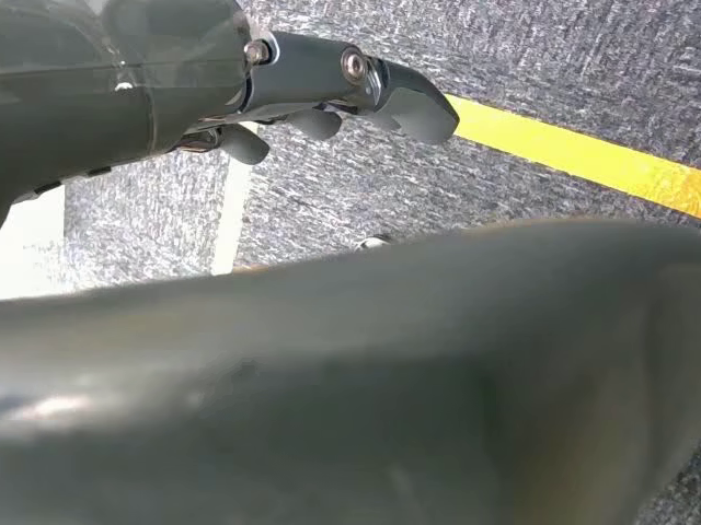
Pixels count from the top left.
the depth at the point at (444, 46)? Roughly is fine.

58 centimetres.

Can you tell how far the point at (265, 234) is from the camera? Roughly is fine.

78 centimetres.

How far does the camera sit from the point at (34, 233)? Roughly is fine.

113 centimetres.

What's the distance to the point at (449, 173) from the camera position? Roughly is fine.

62 centimetres.

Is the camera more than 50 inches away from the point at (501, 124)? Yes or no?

No.

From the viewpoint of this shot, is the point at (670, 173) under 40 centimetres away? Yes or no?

No.

